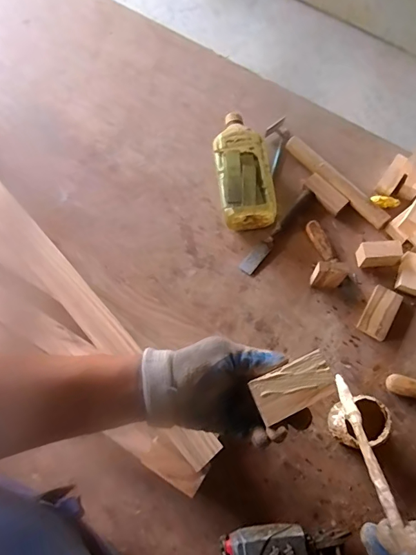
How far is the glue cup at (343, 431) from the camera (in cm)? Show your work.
Edges: (327, 421), (392, 421)
Actual span across the view ≈ 9.1 cm
Apparent span = 392 − 327 = 65 px
Focal length ≈ 410 px
Distance from the camera = focal length × actual span ÷ apparent span = 410 × 9.1 ÷ 65 = 57.4 cm
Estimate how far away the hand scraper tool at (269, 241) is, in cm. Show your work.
Edges: (307, 190), (244, 273)
Actual span across the view ≈ 18.2 cm
Apparent span = √((307 − 244)² + (273 − 190)²) = 104 px
Distance from the camera = focal length × actual span ÷ apparent span = 410 × 18.2 ÷ 104 = 71.8 cm
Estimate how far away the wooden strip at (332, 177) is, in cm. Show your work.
Edges: (289, 139), (385, 223)
Actual span across the view ≈ 22.7 cm
Apparent span = √((385 − 289)² + (223 − 139)²) = 128 px
Distance from the camera = focal length × actual span ÷ apparent span = 410 × 22.7 ÷ 128 = 72.7 cm
